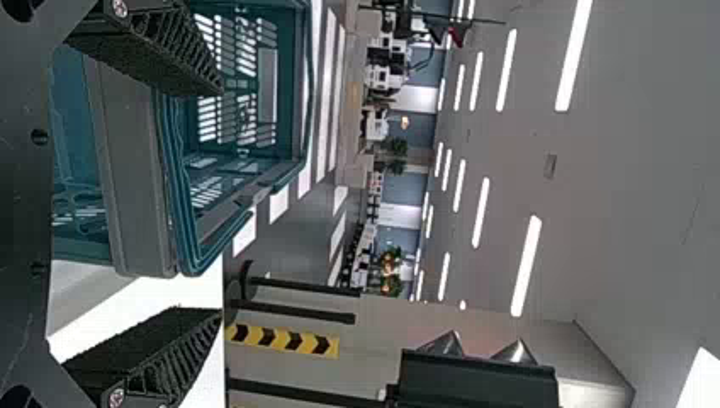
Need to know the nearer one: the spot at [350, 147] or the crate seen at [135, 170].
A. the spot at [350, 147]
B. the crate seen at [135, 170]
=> B
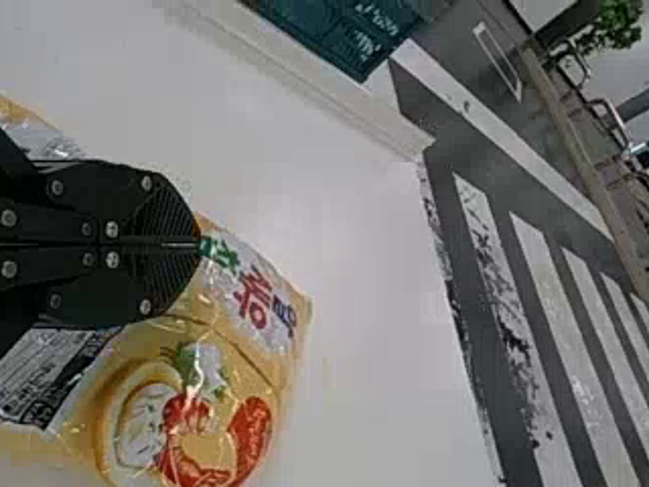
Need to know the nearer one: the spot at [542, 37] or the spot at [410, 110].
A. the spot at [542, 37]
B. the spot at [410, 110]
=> B
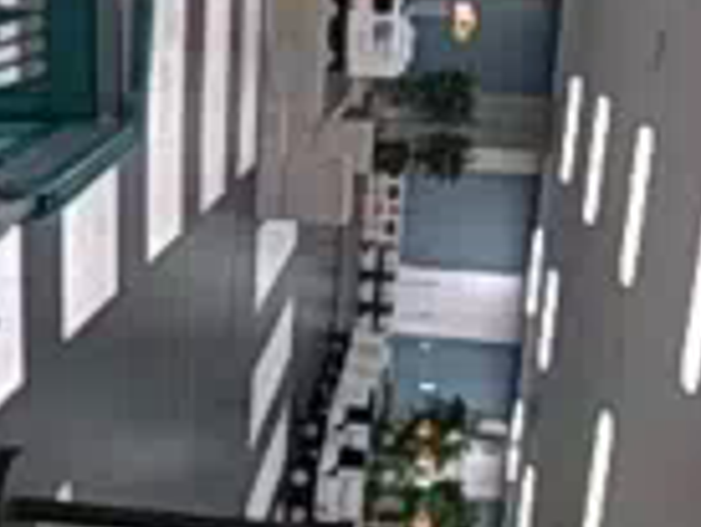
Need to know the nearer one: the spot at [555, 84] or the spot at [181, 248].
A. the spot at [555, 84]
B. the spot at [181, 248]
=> B
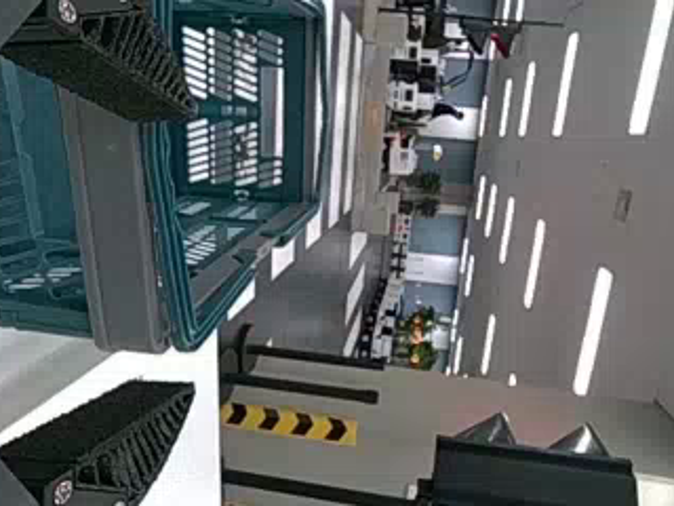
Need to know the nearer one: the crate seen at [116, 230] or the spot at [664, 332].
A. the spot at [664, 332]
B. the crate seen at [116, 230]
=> B
